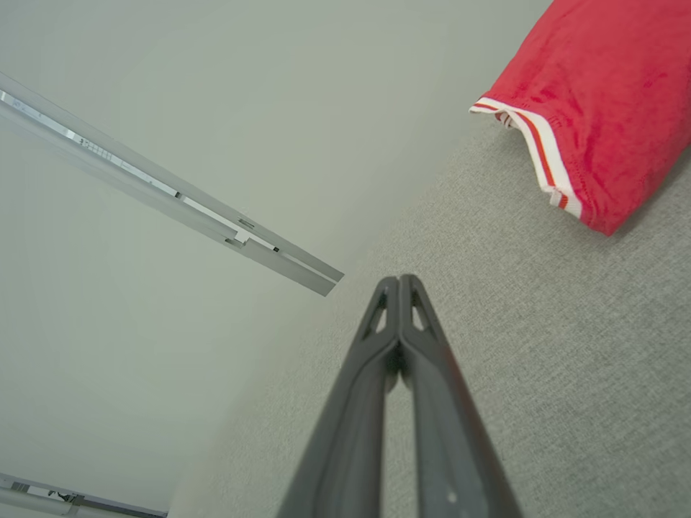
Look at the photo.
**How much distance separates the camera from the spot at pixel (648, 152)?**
It's roughly 153mm from the lens.

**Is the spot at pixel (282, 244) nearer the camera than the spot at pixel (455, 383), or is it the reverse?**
The spot at pixel (455, 383), I think.

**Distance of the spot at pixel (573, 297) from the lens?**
180mm.

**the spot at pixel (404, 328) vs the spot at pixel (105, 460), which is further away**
Looks like the spot at pixel (105, 460).

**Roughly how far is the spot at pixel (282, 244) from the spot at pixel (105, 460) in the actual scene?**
Estimated: 915mm.

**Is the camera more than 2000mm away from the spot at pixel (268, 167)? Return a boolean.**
False

